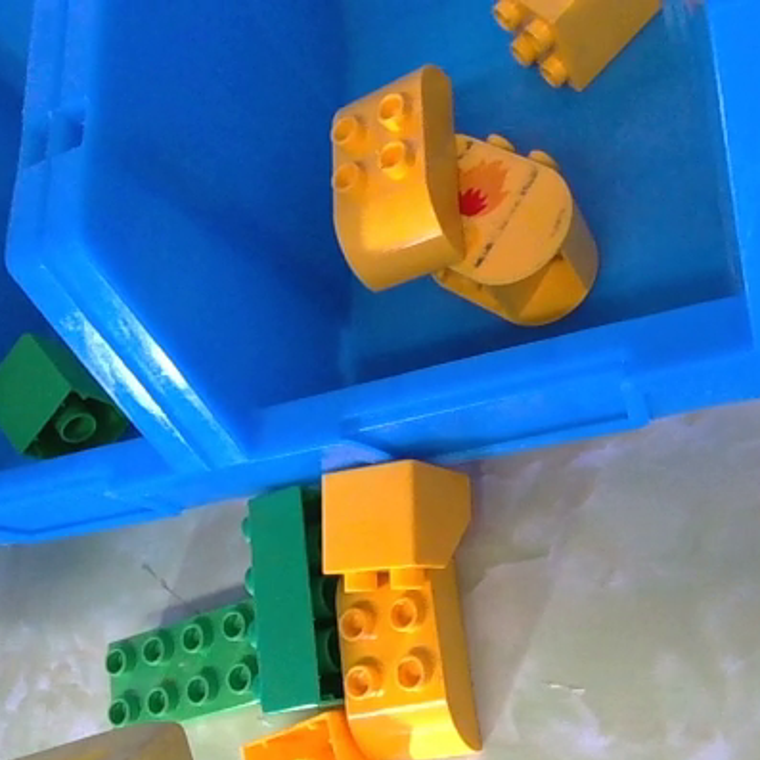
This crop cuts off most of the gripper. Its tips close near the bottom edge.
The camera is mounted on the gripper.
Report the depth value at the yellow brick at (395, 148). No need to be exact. 20 centimetres
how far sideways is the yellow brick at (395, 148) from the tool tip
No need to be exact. left: 3 centimetres
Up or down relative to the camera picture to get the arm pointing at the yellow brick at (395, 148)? up
